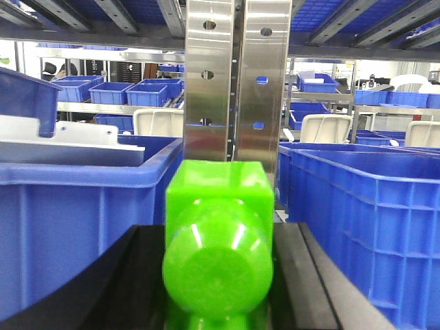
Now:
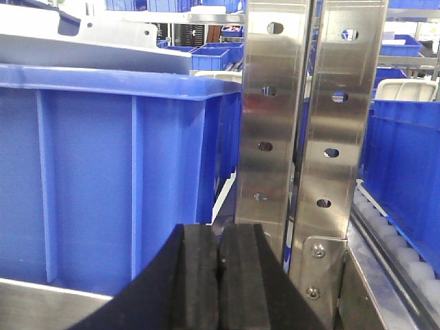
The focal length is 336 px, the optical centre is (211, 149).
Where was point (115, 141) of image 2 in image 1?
[85, 219]
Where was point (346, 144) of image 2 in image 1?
hidden
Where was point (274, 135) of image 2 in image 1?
hidden
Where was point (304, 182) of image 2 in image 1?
hidden
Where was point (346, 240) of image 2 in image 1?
hidden
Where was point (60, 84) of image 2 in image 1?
[42, 179]
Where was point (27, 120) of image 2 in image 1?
[10, 206]
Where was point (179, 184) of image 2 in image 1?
hidden
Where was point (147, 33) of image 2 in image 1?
[109, 133]
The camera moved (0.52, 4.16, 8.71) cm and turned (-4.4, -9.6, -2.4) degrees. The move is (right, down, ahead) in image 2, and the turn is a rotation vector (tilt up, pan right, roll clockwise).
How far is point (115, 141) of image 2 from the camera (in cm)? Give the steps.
Match in image 1: (85, 219)
Lens distortion: small
Without the rotation = (85, 219) rotated by (4.4, 9.6, 2.4) degrees = (145, 186)
Disparity in y = 186 - 141 = 45 px
Pixels from centre = 186 - 149 = 37 px
Depth = (focal length · move down - pixels from centre · move ahead) / disparity = (336 · 4.16 - 37 · 8.71) / 45 = (1397.76 - 322.27) / 45 = 1075.49 / 45 = 23.9 cm
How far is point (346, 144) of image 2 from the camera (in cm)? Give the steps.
Match in image 1: hidden, so can't triangulate
Estimated depth ≈ 29.0 cm
